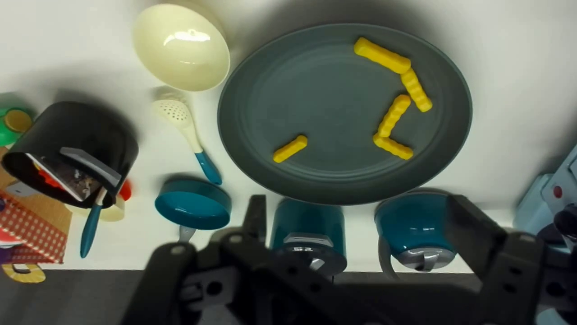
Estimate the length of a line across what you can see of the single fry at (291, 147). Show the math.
True size ≈ 5.2 cm
Opposite edges: (273, 160), (307, 137)
Apparent size = √((307 - 273)² + (160 - 137)²) = 41 px
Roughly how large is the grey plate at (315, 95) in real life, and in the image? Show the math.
True size ≈ 25.2 cm
Opposite edges: (217, 114), (472, 114)
Apparent size = 472 - 217 = 255 px
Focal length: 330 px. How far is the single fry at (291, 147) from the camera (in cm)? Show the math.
Depth = focal length × true size / apparent size = 330 × 5.2 / 41 = 41.9 cm
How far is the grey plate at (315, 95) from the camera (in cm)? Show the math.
Depth = focal length × true size / apparent size = 330 × 25.2 / 255 = 32.6 cm
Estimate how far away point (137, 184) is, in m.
0.506
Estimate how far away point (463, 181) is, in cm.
44.4
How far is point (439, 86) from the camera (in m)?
0.321
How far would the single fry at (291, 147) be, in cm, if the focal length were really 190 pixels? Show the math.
Depth = focal length × true size / apparent size = 190 × 5.2 / 41 = 24.1 cm
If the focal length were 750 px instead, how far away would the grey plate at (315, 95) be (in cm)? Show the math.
Depth = focal length × true size / apparent size = 750 × 25.2 / 255 = 74.1 cm
